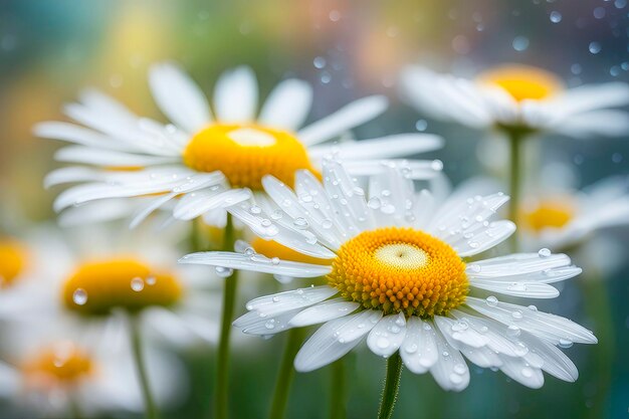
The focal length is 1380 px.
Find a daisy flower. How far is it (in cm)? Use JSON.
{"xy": [206, 142], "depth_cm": 20.3}
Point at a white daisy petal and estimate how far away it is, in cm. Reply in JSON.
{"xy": [257, 263], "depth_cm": 16.3}
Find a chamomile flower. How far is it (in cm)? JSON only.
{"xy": [404, 278], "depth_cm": 16.5}
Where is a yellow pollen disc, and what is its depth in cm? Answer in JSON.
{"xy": [400, 272], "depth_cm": 16.6}
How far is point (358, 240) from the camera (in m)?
0.174
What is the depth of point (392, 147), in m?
0.207
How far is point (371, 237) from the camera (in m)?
0.174
